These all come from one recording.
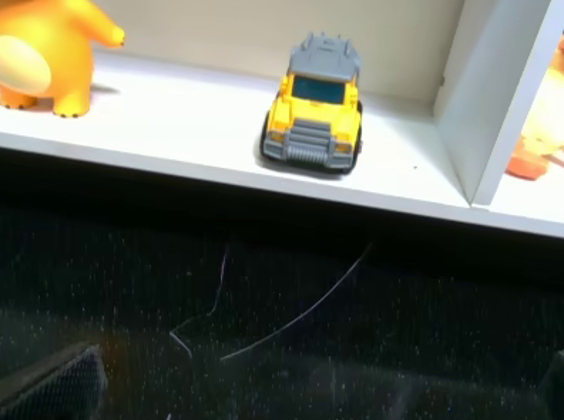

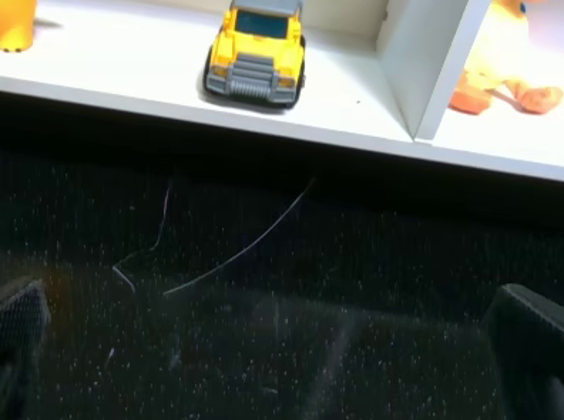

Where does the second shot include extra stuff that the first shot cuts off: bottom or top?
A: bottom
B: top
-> A: bottom
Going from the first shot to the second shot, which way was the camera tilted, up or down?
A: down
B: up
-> A: down
